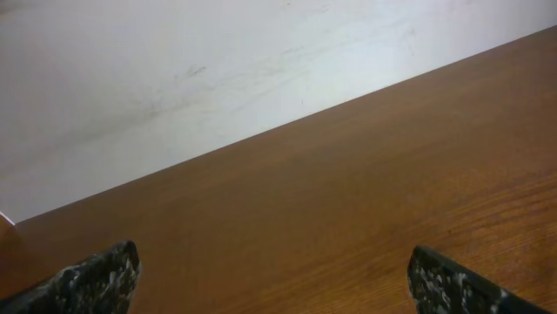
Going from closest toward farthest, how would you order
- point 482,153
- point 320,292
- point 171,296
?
point 320,292 → point 171,296 → point 482,153

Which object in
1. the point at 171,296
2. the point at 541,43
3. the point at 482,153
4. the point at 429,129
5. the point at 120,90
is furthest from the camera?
the point at 541,43

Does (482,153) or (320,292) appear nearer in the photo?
(320,292)

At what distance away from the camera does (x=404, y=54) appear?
0.612 metres

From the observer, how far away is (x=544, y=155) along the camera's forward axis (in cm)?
32.6

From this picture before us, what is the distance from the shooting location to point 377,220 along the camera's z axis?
0.323 meters

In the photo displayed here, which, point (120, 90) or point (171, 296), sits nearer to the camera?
point (171, 296)

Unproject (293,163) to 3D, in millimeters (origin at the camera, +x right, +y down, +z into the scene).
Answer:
(25, 10, 486)

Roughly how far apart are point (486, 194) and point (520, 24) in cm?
56.3

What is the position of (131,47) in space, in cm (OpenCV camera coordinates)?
(-27.1, -20.2, 51.6)

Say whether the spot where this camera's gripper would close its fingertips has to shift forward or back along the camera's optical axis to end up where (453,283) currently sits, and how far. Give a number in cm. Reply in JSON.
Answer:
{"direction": "back", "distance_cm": 2.1}

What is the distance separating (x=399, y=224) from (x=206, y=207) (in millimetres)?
290

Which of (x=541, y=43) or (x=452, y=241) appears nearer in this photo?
(x=452, y=241)

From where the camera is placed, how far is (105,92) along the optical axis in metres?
0.543

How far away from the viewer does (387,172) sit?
0.389m

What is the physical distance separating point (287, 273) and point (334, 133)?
30.3 centimetres

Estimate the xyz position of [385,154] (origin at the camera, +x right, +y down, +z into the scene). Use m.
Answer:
(0.159, -0.004, 0.424)

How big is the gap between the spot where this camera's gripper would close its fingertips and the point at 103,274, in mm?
50

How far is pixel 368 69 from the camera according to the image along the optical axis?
0.614 meters

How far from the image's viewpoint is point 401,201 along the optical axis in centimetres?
33.5

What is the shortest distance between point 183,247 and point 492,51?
0.744m

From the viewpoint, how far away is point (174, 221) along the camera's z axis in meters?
0.450

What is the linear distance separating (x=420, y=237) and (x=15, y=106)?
2.319 ft

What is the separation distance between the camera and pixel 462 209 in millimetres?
298

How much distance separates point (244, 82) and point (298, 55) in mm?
124

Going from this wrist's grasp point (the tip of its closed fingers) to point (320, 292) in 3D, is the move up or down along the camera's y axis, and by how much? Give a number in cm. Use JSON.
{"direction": "down", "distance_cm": 9.5}

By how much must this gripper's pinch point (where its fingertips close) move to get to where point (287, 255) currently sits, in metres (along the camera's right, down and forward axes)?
(0.011, 0.077, 0.225)
